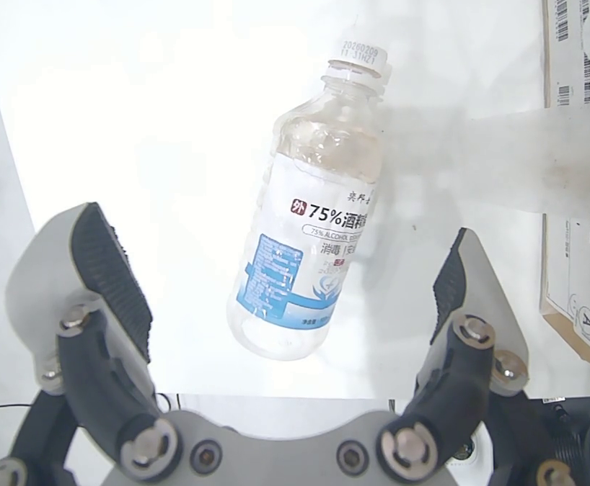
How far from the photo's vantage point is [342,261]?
0.615 feet

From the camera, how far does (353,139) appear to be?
0.162 m

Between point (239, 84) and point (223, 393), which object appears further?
point (223, 393)

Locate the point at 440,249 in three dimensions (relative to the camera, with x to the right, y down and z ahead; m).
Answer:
(0.097, 0.004, 0.235)

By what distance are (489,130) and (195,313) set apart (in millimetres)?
245

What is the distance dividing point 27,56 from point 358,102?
0.242 metres

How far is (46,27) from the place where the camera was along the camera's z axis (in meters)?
0.216

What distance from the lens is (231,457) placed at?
55 millimetres

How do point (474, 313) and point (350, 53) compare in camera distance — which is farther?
point (350, 53)

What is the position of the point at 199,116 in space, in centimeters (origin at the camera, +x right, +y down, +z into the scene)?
(-6.4, -8.6, 22.5)

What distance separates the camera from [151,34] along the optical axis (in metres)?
0.210

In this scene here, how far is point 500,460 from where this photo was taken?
3.14 inches

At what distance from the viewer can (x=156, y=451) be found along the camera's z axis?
55mm

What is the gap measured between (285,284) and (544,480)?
0.432 feet

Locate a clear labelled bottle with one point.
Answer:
[309,221]

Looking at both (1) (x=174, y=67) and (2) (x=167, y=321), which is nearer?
(1) (x=174, y=67)

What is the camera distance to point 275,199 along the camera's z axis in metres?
0.175
